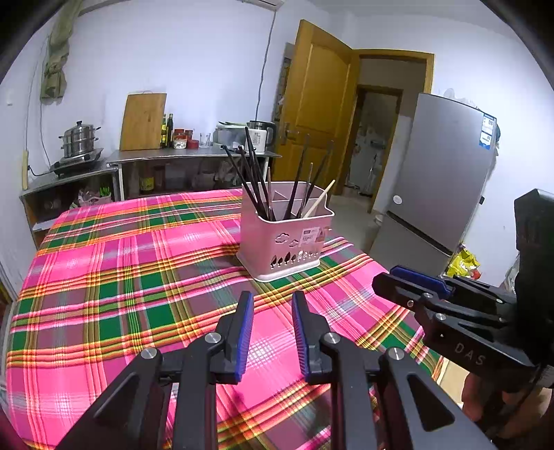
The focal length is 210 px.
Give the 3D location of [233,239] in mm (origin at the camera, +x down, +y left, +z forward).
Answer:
(-5, 88, 447)

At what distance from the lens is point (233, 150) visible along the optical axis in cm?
140.3

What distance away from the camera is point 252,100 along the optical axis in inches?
61.27

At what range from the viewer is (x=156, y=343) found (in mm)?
215

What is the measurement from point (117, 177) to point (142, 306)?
3.584 feet

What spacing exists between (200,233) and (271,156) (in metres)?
1.159

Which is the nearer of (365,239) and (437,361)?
(437,361)

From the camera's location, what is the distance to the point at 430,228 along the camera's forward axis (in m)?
0.922

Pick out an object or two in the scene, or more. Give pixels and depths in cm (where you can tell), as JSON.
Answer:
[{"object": "plaid tablecloth", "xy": [139, 277], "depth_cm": 30.1}, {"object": "pink utensil holder", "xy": [286, 239], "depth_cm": 33.4}, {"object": "grey fridge", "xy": [440, 180], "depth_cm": 81.8}, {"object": "steamer pot", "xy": [80, 140]}, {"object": "open wooden door", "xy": [312, 107], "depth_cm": 150.1}, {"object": "metal counter", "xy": [199, 152], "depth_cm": 125.6}]

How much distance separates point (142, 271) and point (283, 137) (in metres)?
1.516

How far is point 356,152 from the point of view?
3.386 metres

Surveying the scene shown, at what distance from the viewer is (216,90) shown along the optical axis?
1.350 metres

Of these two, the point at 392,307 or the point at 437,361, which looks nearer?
the point at 437,361

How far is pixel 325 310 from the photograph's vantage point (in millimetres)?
318

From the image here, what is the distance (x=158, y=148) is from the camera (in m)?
1.279

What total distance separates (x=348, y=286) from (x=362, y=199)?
3638 millimetres

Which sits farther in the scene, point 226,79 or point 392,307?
point 226,79

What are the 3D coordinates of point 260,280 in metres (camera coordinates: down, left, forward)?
(0.063, 0.024, 0.353)
